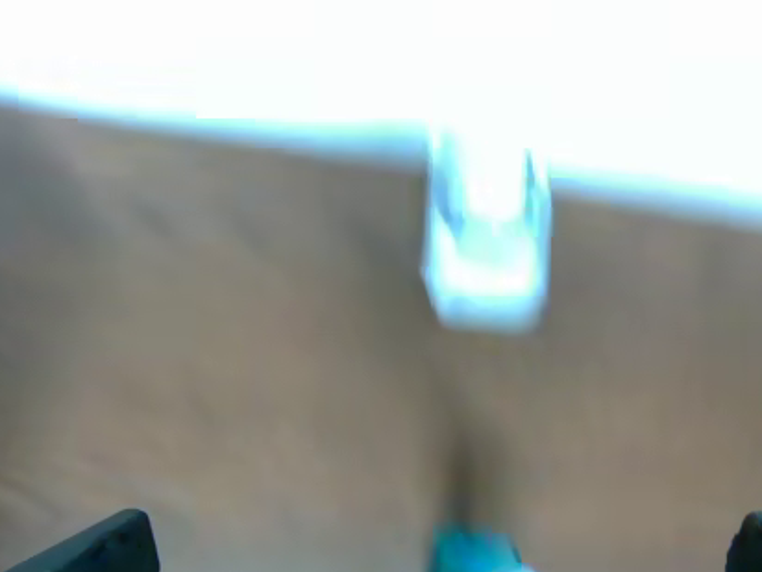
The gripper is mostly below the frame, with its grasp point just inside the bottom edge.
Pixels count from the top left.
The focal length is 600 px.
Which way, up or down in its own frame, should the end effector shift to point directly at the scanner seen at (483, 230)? down
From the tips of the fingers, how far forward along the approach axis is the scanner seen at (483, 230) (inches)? 15.8 in
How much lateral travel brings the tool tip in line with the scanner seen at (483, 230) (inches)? 1.4 in right
